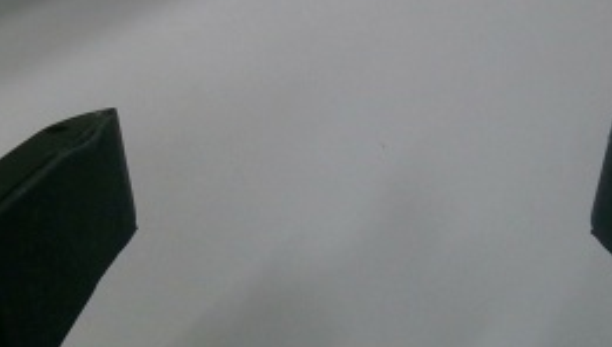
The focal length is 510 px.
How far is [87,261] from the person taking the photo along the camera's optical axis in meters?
0.083

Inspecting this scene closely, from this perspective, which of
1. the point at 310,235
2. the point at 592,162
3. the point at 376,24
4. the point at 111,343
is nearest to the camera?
the point at 111,343

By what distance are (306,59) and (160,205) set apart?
0.081 metres

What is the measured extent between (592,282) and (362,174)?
0.079 meters

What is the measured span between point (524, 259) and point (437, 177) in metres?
0.038

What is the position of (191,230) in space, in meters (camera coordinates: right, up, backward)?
(-0.034, -0.017, -0.154)

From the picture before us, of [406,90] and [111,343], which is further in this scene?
[406,90]

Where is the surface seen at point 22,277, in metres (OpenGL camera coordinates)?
(-0.037, -0.014, -0.069)

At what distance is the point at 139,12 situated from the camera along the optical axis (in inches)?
8.01

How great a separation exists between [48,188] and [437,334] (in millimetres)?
109

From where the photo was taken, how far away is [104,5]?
20.4cm

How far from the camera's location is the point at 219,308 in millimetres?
142

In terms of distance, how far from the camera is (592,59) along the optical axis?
0.706 ft

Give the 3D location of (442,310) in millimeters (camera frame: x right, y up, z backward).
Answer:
(39, -39, -147)

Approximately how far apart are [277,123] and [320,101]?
0.062 ft

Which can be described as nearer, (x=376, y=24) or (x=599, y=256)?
(x=599, y=256)

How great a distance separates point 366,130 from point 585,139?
0.278ft

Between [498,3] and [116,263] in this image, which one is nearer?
[116,263]

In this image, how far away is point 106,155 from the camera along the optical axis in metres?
0.088

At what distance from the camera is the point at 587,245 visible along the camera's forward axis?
0.163 metres

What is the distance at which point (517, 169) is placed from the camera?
0.177 metres

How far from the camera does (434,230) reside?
0.528 feet

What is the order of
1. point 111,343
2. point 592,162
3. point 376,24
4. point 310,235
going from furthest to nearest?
1. point 376,24
2. point 592,162
3. point 310,235
4. point 111,343
